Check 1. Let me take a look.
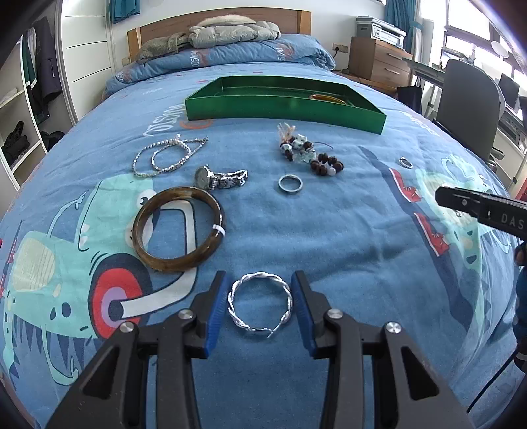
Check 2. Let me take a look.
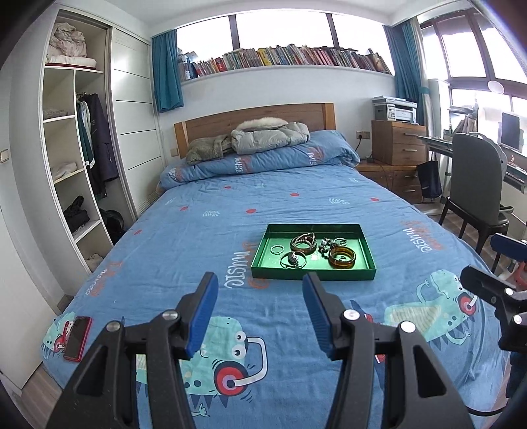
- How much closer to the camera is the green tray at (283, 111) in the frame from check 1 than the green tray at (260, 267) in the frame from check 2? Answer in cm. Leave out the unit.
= 22.1
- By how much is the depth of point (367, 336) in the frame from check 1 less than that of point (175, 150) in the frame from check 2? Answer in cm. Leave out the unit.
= 183.3
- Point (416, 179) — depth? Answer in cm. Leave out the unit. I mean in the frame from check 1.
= 18.4
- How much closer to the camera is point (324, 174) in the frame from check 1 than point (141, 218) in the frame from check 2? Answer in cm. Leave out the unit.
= 82.3
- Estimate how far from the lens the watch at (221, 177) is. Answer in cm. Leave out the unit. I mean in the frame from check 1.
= 17.0
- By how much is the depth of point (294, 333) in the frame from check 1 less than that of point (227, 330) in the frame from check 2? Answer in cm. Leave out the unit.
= 26.3
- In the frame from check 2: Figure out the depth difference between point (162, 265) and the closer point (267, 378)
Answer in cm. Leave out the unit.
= 31.0
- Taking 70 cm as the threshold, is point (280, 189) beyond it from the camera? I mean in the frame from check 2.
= Yes.
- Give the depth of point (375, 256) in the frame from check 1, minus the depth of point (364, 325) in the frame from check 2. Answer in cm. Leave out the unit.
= 6.1
